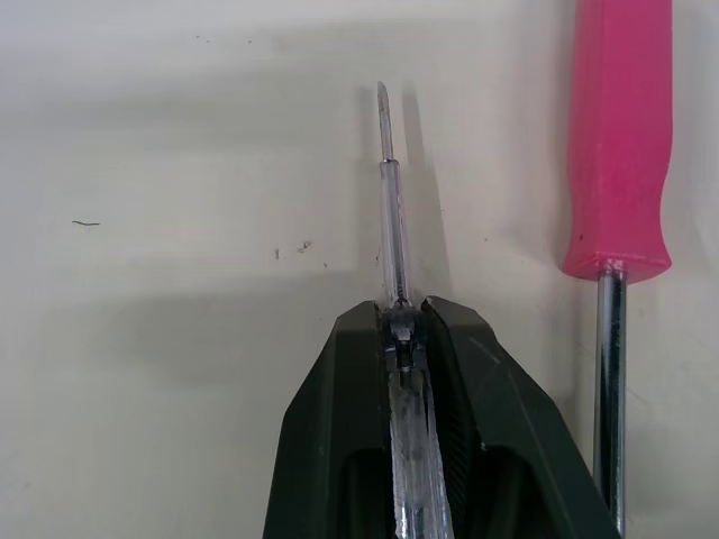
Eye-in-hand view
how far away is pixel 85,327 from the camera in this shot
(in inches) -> approximately 4.0 in
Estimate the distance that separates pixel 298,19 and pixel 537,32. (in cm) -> approximately 6.6 cm
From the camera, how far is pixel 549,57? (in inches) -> approximately 4.5 in
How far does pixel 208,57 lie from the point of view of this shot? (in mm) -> approximately 119 mm
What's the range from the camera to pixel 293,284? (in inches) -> approximately 4.1 in
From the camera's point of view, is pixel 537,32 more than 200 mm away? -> no
